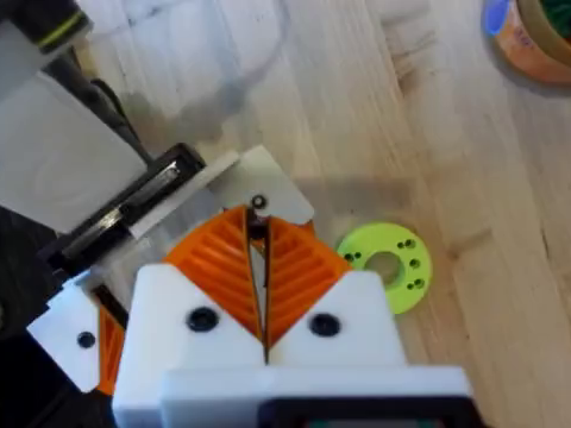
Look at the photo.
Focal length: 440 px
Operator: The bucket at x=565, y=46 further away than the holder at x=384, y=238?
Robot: no
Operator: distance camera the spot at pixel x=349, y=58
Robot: 41.1 centimetres
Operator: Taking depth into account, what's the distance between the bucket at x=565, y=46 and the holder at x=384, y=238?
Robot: 19.8 centimetres
